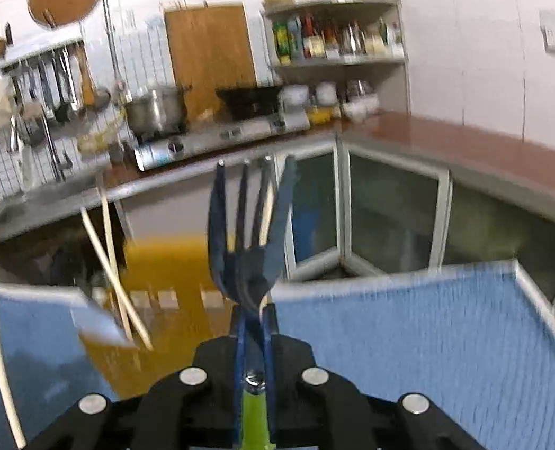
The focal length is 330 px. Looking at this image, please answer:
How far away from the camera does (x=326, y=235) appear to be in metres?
1.525

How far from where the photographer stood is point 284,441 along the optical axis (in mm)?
68

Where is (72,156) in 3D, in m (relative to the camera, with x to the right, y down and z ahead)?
(-0.946, -0.327, 1.281)

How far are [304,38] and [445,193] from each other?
43.48 inches

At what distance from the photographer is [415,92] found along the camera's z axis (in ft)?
4.961

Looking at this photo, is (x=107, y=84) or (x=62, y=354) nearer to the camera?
(x=62, y=354)

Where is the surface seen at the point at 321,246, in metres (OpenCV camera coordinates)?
(0.207, 0.102, 1.538)

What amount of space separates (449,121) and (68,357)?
167.9 centimetres

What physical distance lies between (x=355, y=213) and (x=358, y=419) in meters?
1.426

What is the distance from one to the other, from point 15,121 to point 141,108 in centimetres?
52.8

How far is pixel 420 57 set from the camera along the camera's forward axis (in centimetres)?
139.1

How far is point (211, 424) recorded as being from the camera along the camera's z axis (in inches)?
2.56

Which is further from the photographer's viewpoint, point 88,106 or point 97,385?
point 88,106

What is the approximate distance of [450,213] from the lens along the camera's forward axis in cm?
97.0

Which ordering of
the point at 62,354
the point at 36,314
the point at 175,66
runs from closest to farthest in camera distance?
the point at 62,354
the point at 36,314
the point at 175,66

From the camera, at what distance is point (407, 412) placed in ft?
0.216

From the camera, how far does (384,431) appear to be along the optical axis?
68mm

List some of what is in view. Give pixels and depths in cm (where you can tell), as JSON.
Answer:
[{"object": "caddy", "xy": [166, 304], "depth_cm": 29.2}, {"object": "blue towel", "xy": [436, 357], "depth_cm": 31.3}, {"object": "green-handled fork", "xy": [251, 251]}]
